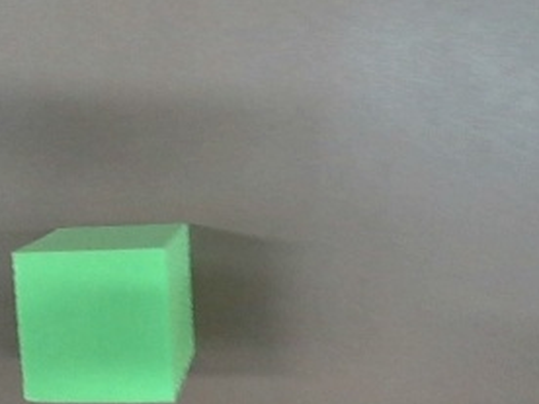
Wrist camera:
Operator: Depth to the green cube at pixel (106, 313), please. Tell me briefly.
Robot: The green cube at pixel (106, 313) sits about 28.5 cm away.
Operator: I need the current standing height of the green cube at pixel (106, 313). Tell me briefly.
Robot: I'd say 6.1 cm.
